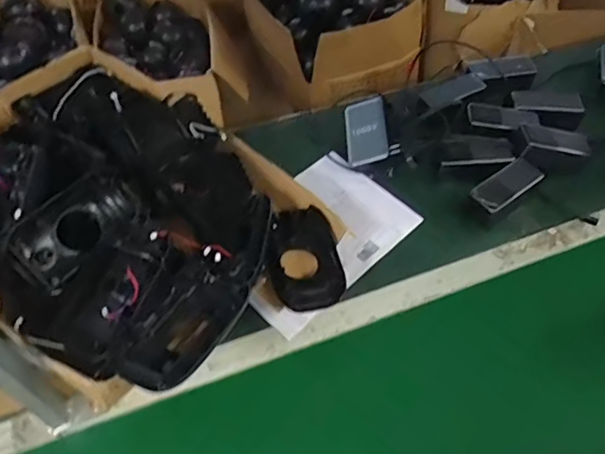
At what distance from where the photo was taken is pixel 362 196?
904 mm

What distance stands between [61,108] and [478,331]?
2.414ft

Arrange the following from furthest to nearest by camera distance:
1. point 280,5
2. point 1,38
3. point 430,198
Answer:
point 280,5, point 1,38, point 430,198

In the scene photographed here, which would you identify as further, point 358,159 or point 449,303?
point 358,159

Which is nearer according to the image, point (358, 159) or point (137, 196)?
point (137, 196)

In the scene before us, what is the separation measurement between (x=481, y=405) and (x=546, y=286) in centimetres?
20.4

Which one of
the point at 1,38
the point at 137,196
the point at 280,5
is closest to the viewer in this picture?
the point at 137,196

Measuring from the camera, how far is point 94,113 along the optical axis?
2.690 ft

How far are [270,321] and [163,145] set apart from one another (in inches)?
11.57

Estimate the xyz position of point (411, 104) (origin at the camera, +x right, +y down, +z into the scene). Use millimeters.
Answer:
(195, -218, 955)

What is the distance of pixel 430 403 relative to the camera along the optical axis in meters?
0.751

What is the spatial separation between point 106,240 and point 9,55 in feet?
3.814

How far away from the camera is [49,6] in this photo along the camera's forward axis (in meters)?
1.754

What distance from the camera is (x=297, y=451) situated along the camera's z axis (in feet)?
2.494

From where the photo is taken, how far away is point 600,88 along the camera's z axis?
3.293ft

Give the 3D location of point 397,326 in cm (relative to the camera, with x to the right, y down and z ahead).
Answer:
(13.5, 13.9, 77.9)

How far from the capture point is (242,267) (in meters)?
0.691

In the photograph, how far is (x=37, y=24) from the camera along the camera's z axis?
1.677m

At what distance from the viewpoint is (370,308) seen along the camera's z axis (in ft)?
2.605

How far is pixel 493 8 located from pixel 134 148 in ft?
4.742

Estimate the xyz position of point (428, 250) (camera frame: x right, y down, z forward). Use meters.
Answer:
(0.199, 0.037, 0.858)

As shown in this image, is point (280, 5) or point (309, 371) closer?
point (309, 371)

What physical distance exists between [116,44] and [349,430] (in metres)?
1.528
